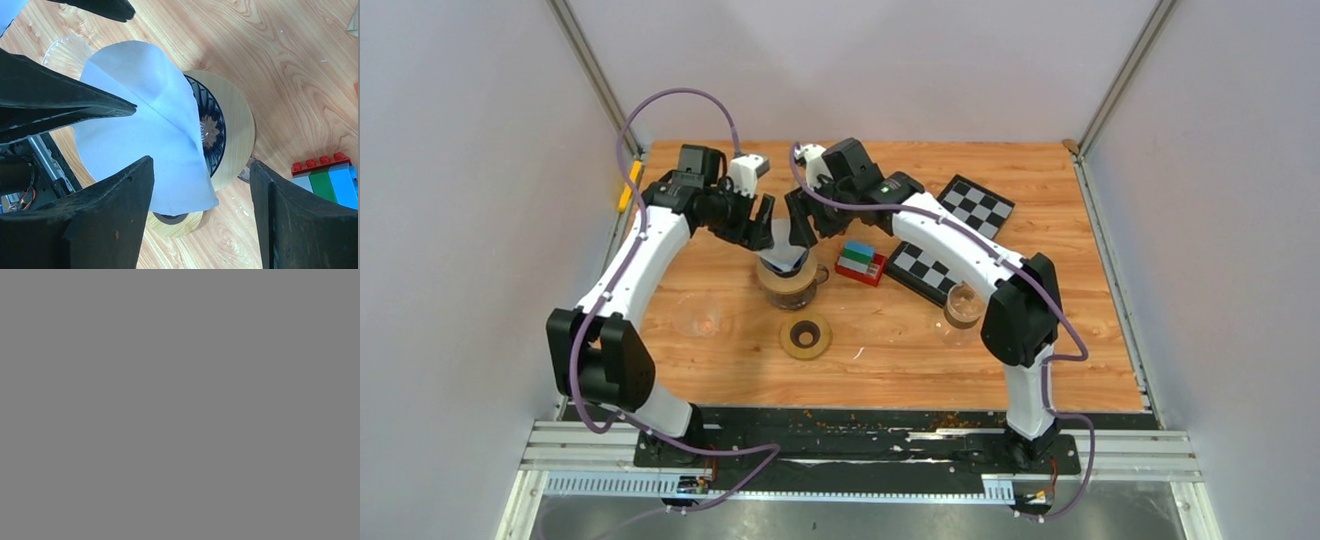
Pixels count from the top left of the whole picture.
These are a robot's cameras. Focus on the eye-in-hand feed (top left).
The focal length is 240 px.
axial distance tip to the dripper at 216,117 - 0.04 m
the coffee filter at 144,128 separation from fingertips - 0.04 m
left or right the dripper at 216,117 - Right
